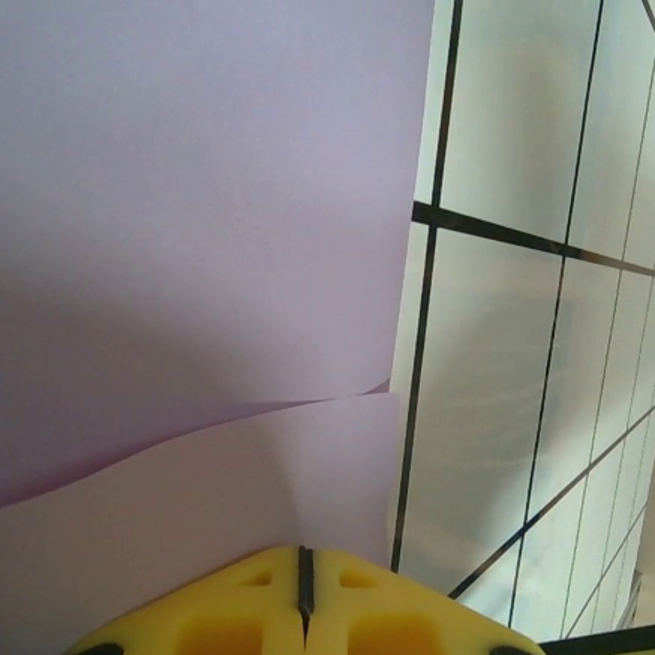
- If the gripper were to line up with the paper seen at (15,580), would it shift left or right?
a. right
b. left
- b. left
